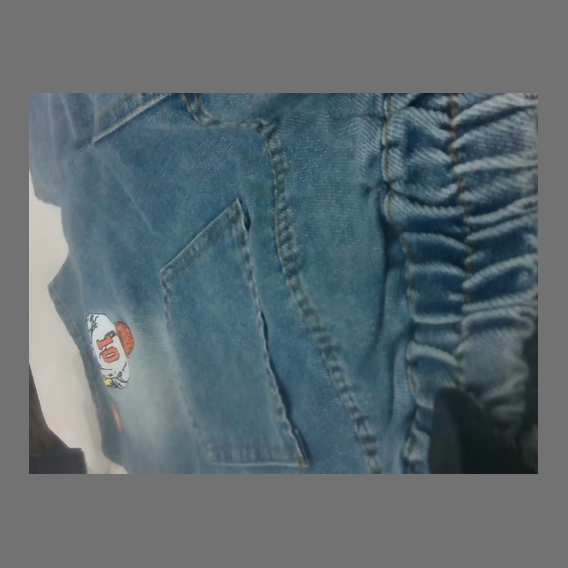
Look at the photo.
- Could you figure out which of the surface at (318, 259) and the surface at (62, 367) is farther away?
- The surface at (62, 367).
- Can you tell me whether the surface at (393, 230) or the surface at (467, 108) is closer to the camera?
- The surface at (467, 108).
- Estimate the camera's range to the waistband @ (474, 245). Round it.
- 6 in.
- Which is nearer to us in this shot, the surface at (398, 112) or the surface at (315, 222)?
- The surface at (398, 112).
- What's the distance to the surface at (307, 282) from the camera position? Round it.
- 8 in.
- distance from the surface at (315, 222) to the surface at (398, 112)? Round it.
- 2 in.
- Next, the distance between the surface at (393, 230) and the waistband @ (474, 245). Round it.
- 1 in.
